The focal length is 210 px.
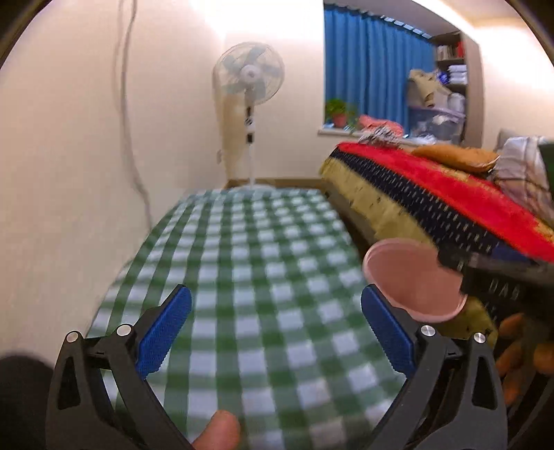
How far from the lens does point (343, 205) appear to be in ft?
3.458

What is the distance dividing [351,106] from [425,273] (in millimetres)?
1876

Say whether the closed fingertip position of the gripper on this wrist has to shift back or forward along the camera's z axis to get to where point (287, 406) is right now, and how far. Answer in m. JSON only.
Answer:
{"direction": "forward", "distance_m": 0.035}

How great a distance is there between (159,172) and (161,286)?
34.6 cm

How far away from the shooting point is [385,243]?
458 millimetres

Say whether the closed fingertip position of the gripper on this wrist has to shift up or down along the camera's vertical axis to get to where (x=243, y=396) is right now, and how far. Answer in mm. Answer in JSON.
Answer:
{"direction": "down", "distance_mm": 152}

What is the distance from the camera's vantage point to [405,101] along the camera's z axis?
194.1 cm

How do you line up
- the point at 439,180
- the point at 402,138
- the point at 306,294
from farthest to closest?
1. the point at 402,138
2. the point at 439,180
3. the point at 306,294

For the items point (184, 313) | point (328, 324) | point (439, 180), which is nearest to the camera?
point (184, 313)

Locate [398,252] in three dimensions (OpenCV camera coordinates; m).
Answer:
(0.301, 0.064, 0.464)

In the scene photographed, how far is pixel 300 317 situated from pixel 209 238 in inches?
10.84

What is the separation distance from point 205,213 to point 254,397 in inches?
19.28

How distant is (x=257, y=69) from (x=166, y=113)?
803 millimetres

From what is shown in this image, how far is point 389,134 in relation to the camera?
3.113ft

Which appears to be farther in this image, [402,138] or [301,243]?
[402,138]

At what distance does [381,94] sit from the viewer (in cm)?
191.5

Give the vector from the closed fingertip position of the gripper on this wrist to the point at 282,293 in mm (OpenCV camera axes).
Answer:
(10, 71, 198)

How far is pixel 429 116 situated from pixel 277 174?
1.873m

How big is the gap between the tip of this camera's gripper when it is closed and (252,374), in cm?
16.0

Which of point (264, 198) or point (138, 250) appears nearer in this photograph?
point (138, 250)

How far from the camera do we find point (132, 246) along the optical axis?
38.5cm

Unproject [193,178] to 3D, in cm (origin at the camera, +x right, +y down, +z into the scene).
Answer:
(-35.0, -19.9, 83.3)

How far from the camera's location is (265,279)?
0.358 meters

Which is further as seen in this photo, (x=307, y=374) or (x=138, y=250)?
(x=138, y=250)

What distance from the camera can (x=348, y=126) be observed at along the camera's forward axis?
6.057ft

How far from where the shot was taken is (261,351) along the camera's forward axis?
0.235 metres

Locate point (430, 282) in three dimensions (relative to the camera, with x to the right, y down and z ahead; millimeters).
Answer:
(383, 139, 418)
